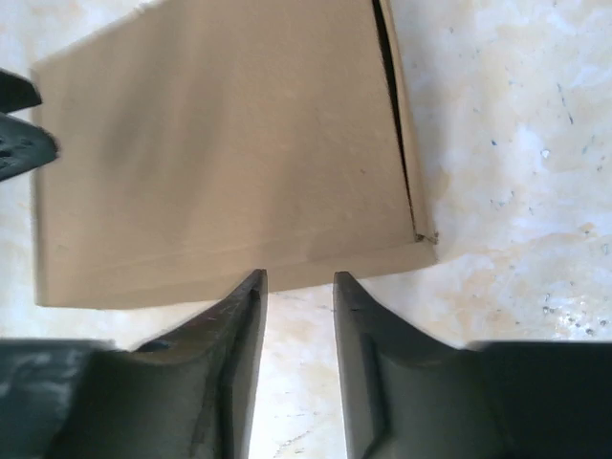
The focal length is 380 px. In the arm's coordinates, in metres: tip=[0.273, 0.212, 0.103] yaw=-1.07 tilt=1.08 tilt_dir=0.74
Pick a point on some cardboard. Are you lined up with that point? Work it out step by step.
Cardboard: pixel (234, 134)
Going straight down, the gripper lands at: (323, 284)
Offset right in the image ≈ -0.050 m
Offset up in the image ≈ 0.081 m
Image right, in the arm's axes = (cos(yaw), sin(yaw)) = (cos(-1.07), sin(-1.07)) = (0.480, -0.877)
Image up, in the arm's axes = (-sin(yaw), cos(yaw)) = (0.877, 0.480)
Move = offset right · image right + offset up · image up = -0.050 · (0.480, -0.877) + 0.081 · (0.877, 0.480) = (0.047, 0.083) m
New position = tip + move = (0.273, 0.212) + (0.047, 0.083) = (0.320, 0.295) m
Length of the move = √(0.047² + 0.083²) = 0.095 m
Lined up (within 0.02 m)? 0.095 ≥ 0.02, so no
